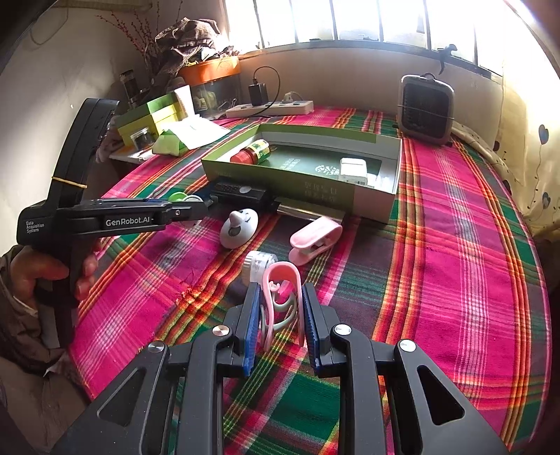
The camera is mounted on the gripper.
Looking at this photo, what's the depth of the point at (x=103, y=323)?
0.145 m
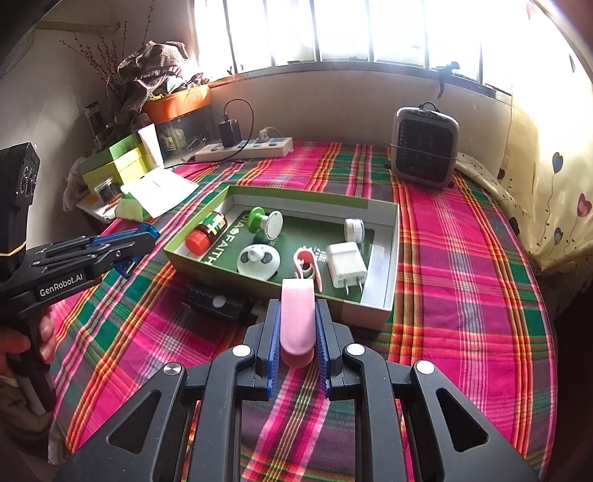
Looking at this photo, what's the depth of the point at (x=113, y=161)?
0.468 m
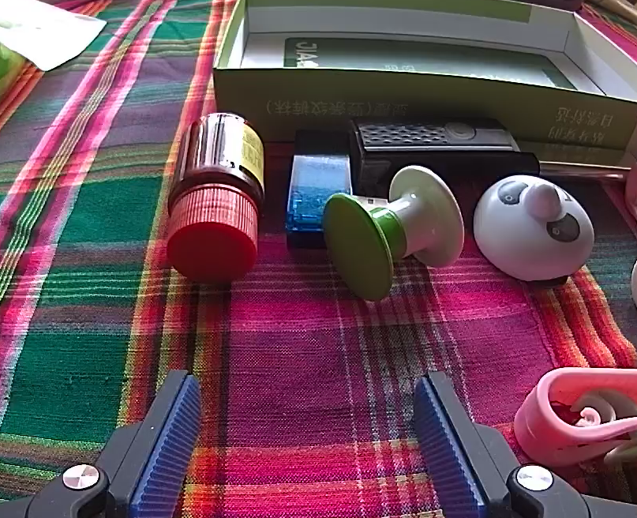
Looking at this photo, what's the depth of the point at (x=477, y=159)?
0.177 m
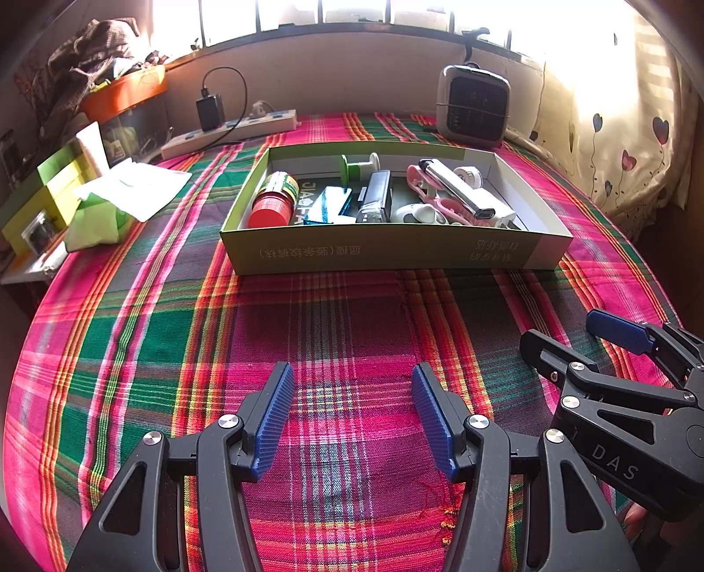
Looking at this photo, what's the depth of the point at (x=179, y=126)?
0.475 m
